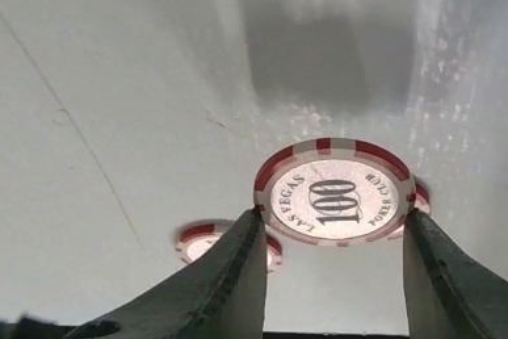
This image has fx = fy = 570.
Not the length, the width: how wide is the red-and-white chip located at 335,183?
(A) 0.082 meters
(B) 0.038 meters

(B)

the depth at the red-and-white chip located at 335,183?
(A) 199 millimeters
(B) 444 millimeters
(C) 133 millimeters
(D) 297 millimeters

(C)

